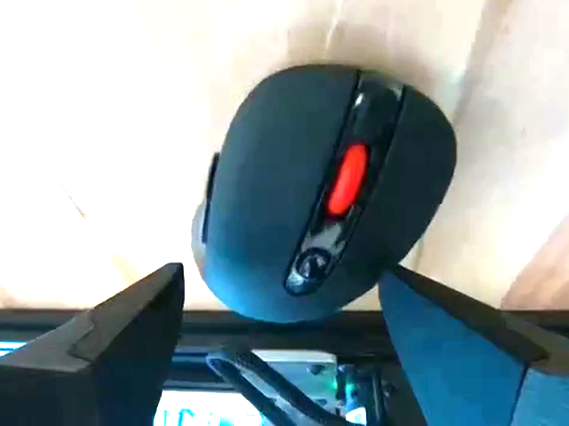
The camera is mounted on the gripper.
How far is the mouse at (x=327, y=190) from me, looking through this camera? 8.8 cm
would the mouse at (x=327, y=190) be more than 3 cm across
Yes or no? yes
